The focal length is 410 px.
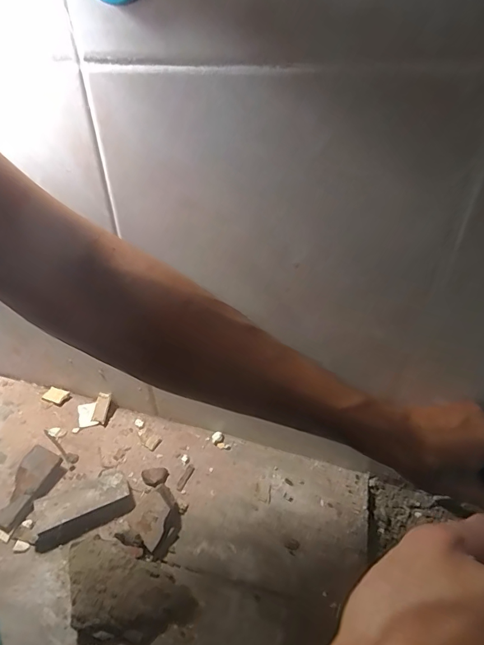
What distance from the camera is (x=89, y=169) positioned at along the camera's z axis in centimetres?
31.6

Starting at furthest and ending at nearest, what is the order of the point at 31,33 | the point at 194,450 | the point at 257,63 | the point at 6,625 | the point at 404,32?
1. the point at 194,450
2. the point at 6,625
3. the point at 31,33
4. the point at 257,63
5. the point at 404,32

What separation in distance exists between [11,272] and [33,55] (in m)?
0.157

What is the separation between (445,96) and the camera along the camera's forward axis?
0.233 meters

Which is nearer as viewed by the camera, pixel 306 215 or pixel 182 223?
pixel 306 215

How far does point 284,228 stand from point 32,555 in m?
0.370

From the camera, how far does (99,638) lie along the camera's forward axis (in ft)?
1.029

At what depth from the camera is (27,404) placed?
0.505m

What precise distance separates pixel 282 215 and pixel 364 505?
0.306m

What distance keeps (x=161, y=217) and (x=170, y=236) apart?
0.016 metres

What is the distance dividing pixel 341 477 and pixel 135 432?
240 millimetres

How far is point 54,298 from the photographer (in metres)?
0.243

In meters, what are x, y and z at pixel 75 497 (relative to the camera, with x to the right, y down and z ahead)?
(-0.165, 0.173, 0.393)

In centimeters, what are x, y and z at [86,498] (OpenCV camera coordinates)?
(-15.3, 17.4, 39.1)

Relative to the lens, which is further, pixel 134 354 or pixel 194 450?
pixel 194 450

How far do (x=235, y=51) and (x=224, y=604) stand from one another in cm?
41.4

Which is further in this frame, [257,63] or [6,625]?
[6,625]

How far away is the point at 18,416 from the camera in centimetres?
49.2

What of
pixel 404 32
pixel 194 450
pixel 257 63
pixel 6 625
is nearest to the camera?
pixel 404 32

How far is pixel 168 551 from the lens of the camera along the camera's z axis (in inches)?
14.66

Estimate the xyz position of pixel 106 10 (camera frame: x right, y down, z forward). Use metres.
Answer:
(-0.081, -0.186, 0.245)

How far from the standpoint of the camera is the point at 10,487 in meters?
0.420

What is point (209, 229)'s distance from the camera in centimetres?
32.2
